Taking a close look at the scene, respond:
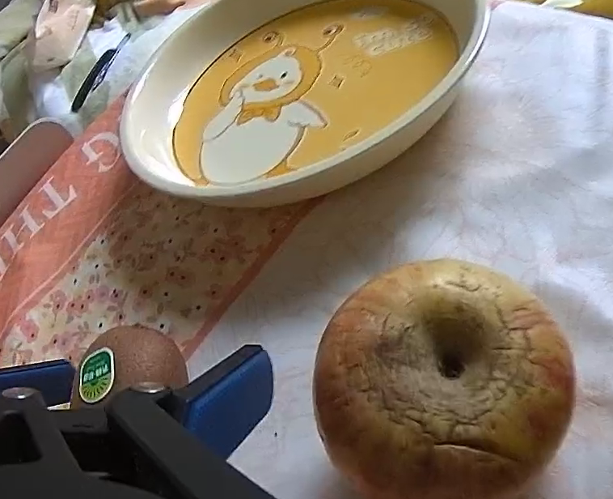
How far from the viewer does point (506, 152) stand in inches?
9.61

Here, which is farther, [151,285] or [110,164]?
[110,164]

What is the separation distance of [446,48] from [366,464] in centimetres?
22.2

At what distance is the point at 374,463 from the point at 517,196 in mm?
135

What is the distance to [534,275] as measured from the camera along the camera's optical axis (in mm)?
206

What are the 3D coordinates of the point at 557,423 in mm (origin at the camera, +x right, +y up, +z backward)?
(60, -44, -136)

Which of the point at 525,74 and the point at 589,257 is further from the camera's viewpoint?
the point at 525,74

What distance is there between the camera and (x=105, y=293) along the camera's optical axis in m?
0.291

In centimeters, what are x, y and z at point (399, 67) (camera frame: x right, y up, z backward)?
(4.5, 9.3, -29.6)

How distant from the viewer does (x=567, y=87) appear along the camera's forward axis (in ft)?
0.829

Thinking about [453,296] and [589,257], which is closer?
[453,296]

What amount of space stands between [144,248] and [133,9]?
2.657 ft

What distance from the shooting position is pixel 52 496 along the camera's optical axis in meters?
0.065

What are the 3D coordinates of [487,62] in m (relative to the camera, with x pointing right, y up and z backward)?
(0.088, 0.094, -0.282)

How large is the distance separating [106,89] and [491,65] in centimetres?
66.3

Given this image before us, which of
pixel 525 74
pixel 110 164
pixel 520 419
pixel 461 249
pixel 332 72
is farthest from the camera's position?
pixel 110 164

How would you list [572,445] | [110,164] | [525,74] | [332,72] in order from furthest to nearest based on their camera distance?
[110,164], [332,72], [525,74], [572,445]

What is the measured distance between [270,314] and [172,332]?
48 millimetres

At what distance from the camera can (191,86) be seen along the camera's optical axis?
0.352 meters

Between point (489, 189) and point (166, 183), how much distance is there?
0.140 m

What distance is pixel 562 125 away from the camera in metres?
0.241

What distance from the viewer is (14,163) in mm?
347

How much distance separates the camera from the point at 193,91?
1.145ft
